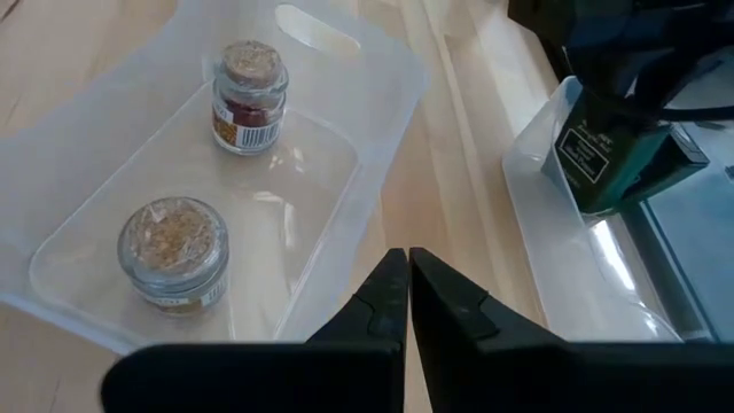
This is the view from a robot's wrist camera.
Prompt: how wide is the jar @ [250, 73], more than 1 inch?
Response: yep

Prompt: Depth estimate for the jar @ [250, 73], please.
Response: 19.3 centimeters

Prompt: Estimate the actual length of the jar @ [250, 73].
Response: 6.6 centimeters

